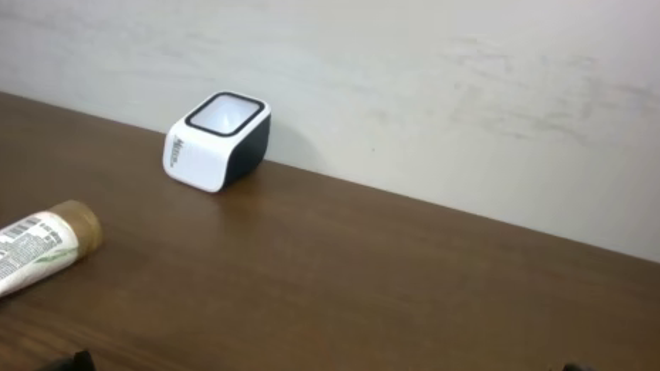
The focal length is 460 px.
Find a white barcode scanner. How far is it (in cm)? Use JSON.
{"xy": [215, 148], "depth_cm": 52.6}
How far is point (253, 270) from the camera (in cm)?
42.8
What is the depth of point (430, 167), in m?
0.612
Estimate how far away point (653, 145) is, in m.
0.529
